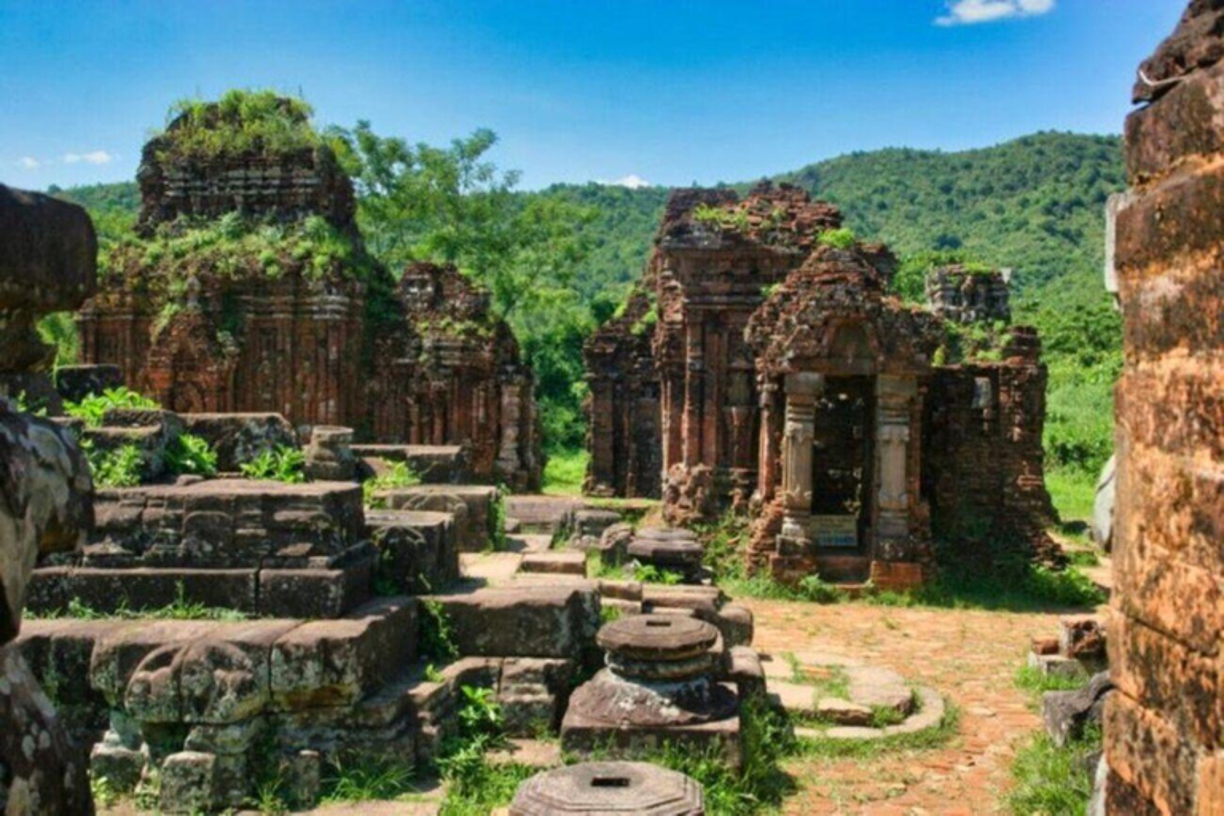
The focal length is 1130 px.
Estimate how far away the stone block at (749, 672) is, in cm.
730.1
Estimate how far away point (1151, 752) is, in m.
2.64
